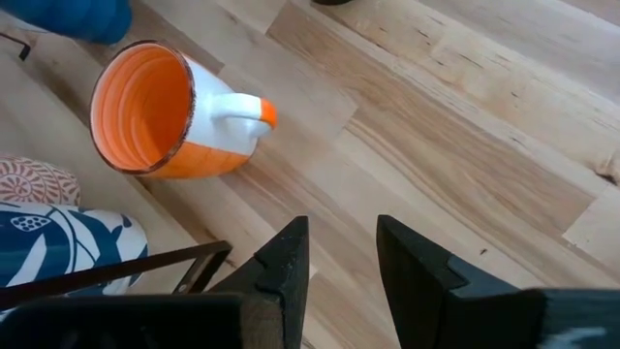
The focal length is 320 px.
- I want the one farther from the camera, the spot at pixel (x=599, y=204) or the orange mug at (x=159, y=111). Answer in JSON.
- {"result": "orange mug at (x=159, y=111)"}
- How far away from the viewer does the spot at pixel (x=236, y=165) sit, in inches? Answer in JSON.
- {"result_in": 10.8}
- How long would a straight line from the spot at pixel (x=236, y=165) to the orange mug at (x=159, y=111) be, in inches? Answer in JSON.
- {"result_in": 2.9}
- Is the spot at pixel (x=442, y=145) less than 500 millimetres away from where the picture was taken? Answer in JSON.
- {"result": true}
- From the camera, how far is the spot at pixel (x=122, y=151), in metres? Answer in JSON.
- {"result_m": 0.216}
